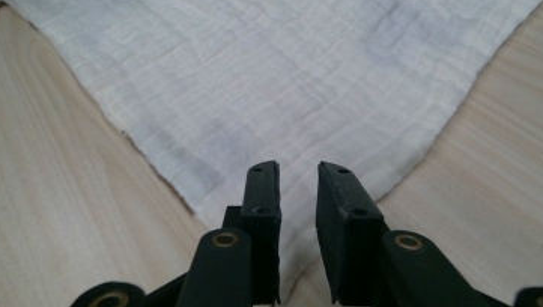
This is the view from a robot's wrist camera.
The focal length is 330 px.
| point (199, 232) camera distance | 14 centimetres. |
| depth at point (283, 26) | 20 centimetres. |
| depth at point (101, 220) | 14 centimetres. |
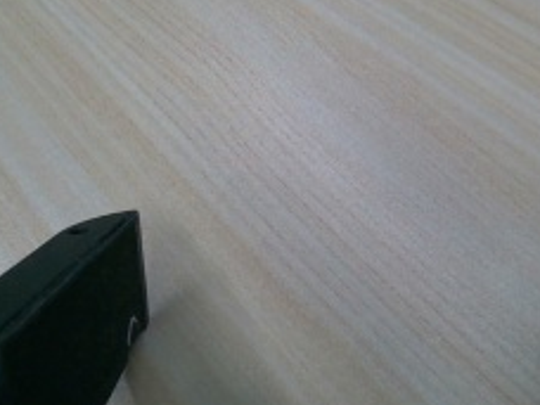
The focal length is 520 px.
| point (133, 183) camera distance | 12 centimetres. |
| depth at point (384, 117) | 12 centimetres. |
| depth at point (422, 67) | 12 centimetres. |
